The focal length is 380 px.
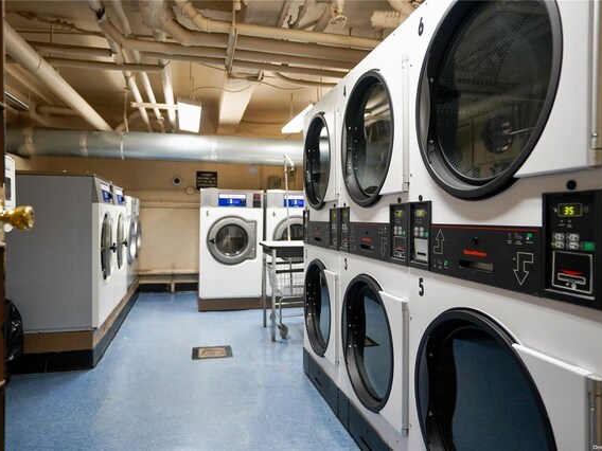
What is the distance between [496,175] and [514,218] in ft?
0.45

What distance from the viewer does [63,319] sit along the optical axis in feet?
9.31

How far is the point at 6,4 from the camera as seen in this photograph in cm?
280

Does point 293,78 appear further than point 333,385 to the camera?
Yes

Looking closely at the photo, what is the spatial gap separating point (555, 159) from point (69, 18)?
3.57 meters

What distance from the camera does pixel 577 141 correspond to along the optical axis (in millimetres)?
832

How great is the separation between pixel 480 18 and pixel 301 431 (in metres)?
2.12

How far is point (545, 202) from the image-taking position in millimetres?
931

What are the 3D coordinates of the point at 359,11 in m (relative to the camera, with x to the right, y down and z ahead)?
(0.45, -1.64, 2.93)

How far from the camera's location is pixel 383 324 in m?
1.99

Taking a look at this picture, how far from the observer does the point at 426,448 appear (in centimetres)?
138

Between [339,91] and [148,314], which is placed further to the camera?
[148,314]

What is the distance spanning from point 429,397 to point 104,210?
2795 millimetres

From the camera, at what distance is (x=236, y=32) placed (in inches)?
97.9

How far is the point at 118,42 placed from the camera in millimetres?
2659

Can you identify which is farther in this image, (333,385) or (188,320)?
(188,320)

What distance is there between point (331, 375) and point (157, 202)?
454 cm

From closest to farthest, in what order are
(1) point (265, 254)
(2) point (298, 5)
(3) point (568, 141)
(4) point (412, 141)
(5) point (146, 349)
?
(3) point (568, 141) → (4) point (412, 141) → (2) point (298, 5) → (5) point (146, 349) → (1) point (265, 254)

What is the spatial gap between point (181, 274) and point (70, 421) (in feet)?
13.0

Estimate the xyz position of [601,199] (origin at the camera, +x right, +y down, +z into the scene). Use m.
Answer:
(0.62, -0.05, 0.81)

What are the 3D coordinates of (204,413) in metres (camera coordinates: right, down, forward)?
(-0.60, 1.16, 2.34)

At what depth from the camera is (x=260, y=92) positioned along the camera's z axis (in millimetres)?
4856

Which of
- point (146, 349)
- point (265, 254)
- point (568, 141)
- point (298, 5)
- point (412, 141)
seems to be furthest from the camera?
point (265, 254)
